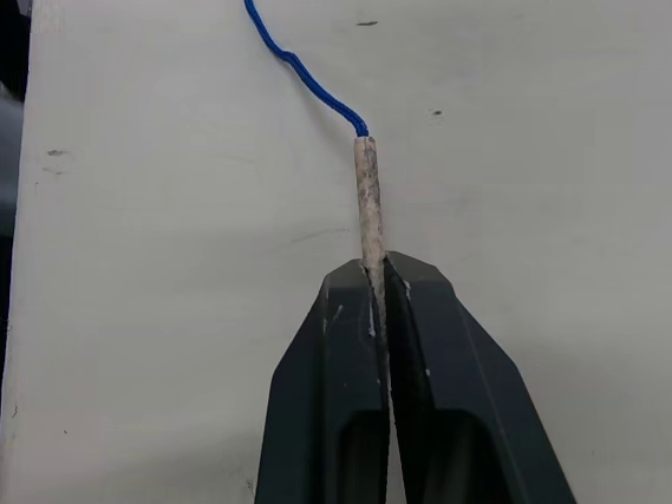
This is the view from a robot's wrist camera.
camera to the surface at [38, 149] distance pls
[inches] 4.8 inches
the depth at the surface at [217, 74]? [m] 0.127 metres
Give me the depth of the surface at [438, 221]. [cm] 11.1 centimetres
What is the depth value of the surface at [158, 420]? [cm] 9.8 centimetres
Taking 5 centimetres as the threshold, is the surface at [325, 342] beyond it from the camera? yep
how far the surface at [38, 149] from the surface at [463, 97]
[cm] 11.6 centimetres
